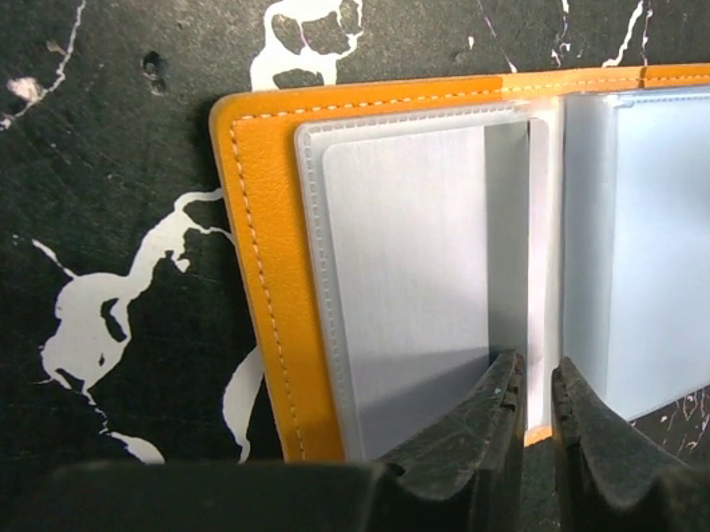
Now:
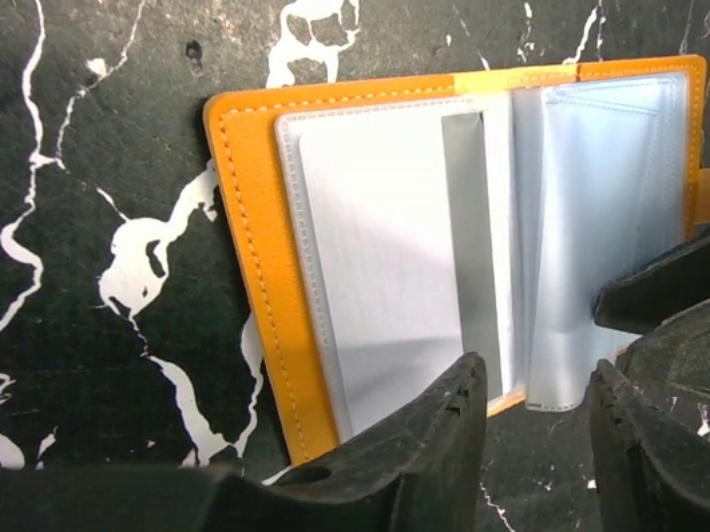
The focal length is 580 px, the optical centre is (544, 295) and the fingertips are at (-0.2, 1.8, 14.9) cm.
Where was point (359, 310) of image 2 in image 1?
[380, 350]
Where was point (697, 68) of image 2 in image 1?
out of view
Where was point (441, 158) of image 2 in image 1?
[481, 174]
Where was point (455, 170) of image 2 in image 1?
[494, 188]
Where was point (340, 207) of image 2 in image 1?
[365, 235]
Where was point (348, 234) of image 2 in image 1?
[373, 267]
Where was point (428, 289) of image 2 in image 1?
[456, 330]
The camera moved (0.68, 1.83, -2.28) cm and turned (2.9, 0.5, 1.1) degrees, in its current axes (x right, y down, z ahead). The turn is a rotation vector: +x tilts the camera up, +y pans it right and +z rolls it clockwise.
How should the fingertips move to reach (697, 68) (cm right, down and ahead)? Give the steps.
In image 1: out of view, so can't triangulate
Depth by eye: about 19.8 cm
Right of the camera = (x - centre x) * depth / focal length = (697 - 544) * 19.8 / 580 = 5.2 cm
Down from the camera = (y - centre y) * depth / focal length = (68 - 295) * 19.8 / 580 = -7.7 cm
From the fingertips = (right, down, depth) - fingertips = (5.2, -7.7, 19.8) - (-0.2, 1.8, 14.9) = (5.4, -9.5, 4.9) cm
Between the fingers? no
